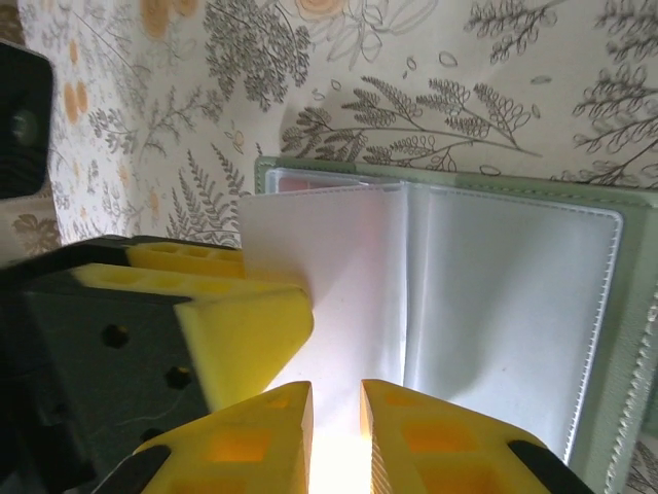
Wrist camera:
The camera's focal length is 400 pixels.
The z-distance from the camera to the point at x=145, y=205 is 31 centimeters.
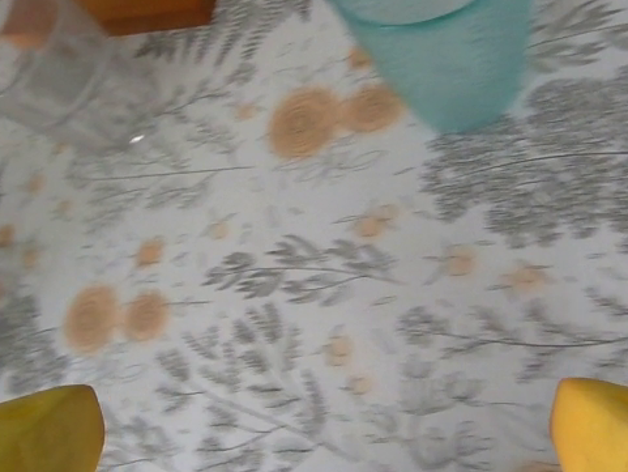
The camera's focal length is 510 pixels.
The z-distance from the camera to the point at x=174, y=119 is 34 centimeters.
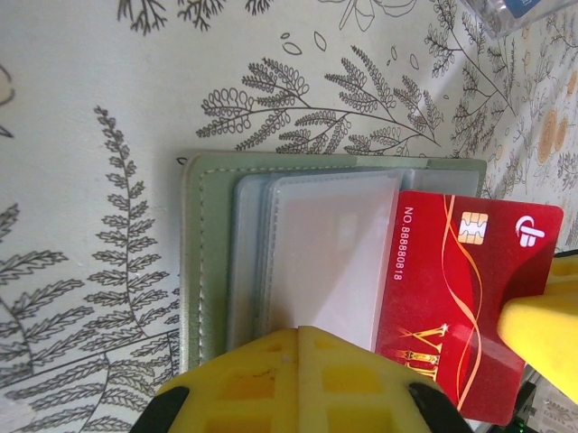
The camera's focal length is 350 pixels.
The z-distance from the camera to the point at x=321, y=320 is 10 centimeters.
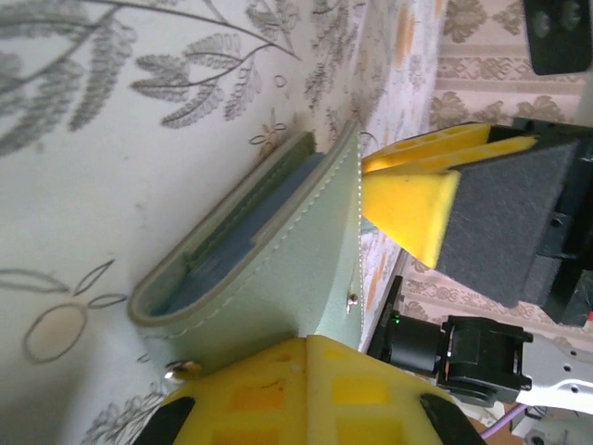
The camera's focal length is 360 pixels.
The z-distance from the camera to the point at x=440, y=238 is 12 centimeters.
